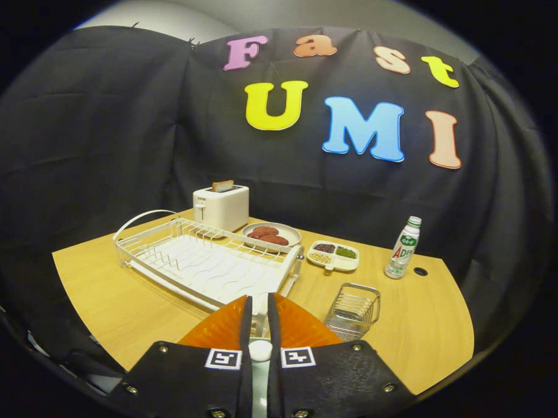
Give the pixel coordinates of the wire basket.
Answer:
(353, 310)

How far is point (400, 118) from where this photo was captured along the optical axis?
658 millimetres

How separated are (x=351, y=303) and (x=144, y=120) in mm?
1202

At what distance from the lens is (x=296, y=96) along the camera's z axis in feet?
2.551

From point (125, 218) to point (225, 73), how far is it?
3.440 ft

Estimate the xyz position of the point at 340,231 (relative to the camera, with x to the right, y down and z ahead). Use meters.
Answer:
(0.273, 0.114, 0.866)

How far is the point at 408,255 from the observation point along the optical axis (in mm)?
456

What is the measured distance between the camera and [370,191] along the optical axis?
30.84 inches

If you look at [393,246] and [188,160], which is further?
[188,160]

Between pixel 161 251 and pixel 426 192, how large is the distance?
1007 mm

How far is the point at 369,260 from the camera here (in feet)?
1.949

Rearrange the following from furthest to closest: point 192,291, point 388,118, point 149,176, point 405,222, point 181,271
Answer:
point 149,176
point 405,222
point 388,118
point 181,271
point 192,291

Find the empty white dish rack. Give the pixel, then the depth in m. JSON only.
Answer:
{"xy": [207, 265], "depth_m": 0.471}

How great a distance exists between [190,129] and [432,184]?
1.248m

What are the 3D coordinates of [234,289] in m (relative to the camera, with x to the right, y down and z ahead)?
(-0.092, 0.195, 0.390)

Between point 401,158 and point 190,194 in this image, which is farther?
point 190,194

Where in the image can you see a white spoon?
(261, 351)

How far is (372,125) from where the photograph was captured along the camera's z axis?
710mm

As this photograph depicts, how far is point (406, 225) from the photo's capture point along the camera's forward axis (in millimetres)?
470

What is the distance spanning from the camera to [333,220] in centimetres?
86.3
